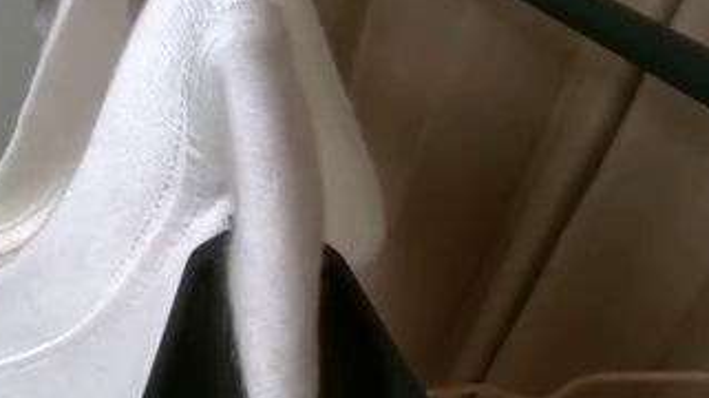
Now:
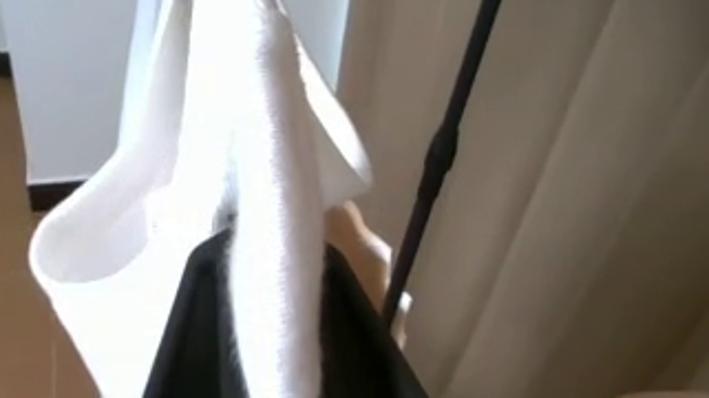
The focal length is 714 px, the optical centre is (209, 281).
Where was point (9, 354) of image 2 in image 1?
out of view
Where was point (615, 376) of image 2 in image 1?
hidden
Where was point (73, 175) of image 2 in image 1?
out of view
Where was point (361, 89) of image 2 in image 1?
hidden
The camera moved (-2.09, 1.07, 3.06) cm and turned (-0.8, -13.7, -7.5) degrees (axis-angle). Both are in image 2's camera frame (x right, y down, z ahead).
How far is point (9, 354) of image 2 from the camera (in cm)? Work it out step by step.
In image 1: out of view, so can't triangulate
Depth by eye ≈ 150.3 cm
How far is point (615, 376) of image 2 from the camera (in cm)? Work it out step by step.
In image 1: hidden, so can't triangulate
Depth by eye ≈ 87.4 cm
